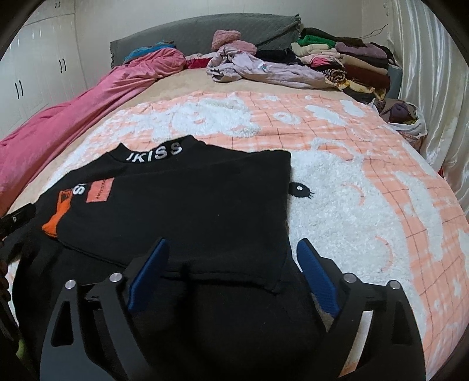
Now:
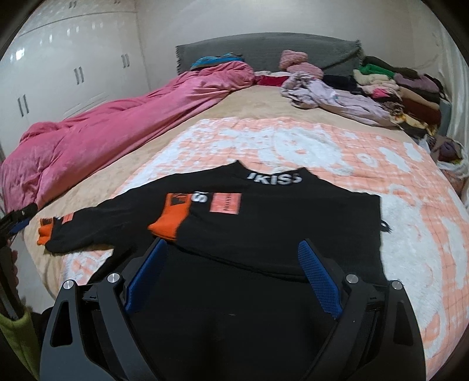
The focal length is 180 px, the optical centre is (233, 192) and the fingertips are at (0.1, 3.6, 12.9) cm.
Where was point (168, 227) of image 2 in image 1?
[52, 224]
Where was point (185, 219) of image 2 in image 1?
[65, 214]
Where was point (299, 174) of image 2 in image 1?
[179, 144]
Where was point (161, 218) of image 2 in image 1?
[52, 217]
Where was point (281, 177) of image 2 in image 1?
[157, 151]
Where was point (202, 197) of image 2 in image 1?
[80, 188]
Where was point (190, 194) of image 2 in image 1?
[73, 188]
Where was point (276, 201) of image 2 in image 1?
[151, 179]
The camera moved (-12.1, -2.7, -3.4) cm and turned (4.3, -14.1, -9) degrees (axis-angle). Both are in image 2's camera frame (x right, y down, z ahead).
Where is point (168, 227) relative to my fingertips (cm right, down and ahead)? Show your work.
Match in image 1: (52, 224)
Lens distortion: too large to triangulate
Depth by eye ≈ 24.1 cm
Right of the camera ≈ -9.2 cm
Down from the camera ≈ 4.9 cm
From the fingertips = (right, down, depth) - fingertips = (-9.2, 4.9, 24.1) - (0.1, 3.6, 12.9) = (-9.3, 1.3, 11.2) cm
If I closed now, would that point be between the fingertips? no
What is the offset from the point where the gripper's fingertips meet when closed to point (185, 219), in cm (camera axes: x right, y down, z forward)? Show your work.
Match in image 1: (65, 214)
Lens distortion: too large to triangulate
Depth by eye ≈ 25.4 cm
Right of the camera ≈ -6.9 cm
Down from the camera ≈ 3.9 cm
From the fingertips = (right, down, depth) - fingertips = (-6.9, 3.9, 25.4) - (0.1, 3.6, 12.9) = (-7.0, 0.3, 12.5) cm
If I closed now, would that point be between the fingertips? no
